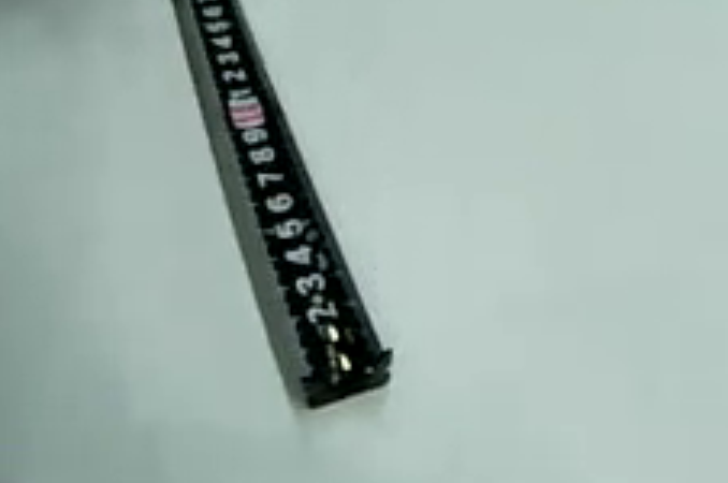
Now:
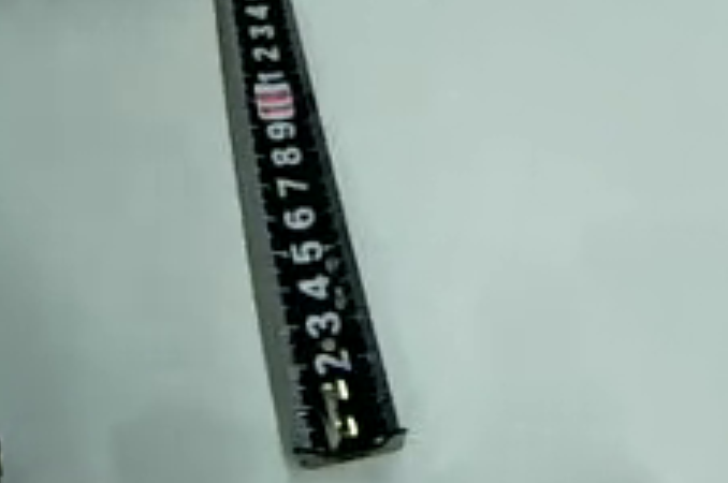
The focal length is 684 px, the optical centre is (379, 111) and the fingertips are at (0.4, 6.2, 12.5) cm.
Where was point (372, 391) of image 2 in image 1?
[358, 330]
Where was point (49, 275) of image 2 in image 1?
[58, 276]
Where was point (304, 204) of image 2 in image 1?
[282, 191]
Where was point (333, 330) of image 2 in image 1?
[319, 287]
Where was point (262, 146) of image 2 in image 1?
[240, 148]
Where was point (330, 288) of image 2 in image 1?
[312, 254]
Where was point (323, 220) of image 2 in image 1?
[300, 202]
